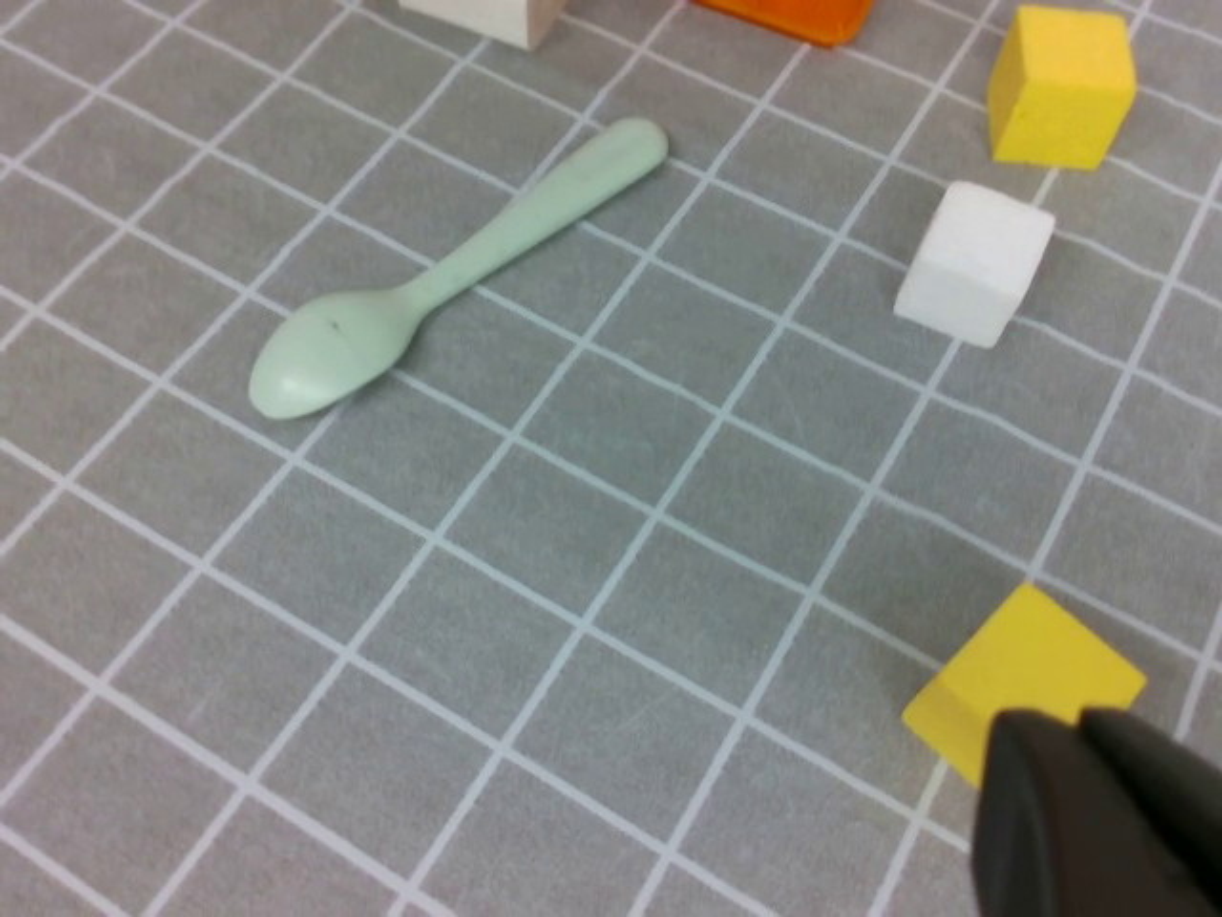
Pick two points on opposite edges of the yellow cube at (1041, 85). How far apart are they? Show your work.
Physical size ≈ 4.8 cm
Edge pixels: (990, 81), (1135, 95)
Apparent size = √((1135 − 990)² + (95 − 81)²) = 146 px
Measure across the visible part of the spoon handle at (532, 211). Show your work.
Physical size ≈ 1.5 cm
Edge pixels: (522, 196), (548, 236)
Apparent size = √((548 − 522)² + (236 − 196)²) = 48 px
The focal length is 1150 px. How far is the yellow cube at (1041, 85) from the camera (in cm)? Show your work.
Distance = focal length × physical size ÷ apparent size = 1150 × 4.8 ÷ 146 = 37.8 cm
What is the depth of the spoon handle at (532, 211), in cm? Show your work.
Distance = focal length × physical size ÷ apparent size = 1150 × 1.5 ÷ 48 = 35.9 cm
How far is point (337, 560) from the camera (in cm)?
31.2
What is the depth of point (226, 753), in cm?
28.7
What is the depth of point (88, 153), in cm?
37.5
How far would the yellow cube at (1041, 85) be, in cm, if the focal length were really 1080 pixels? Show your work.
Distance = focal length × physical size ÷ apparent size = 1080 × 4.8 ÷ 146 = 35.5 cm
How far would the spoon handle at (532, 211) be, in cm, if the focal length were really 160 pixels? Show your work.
Distance = focal length × physical size ÷ apparent size = 160 × 1.5 ÷ 48 = 5.0 cm
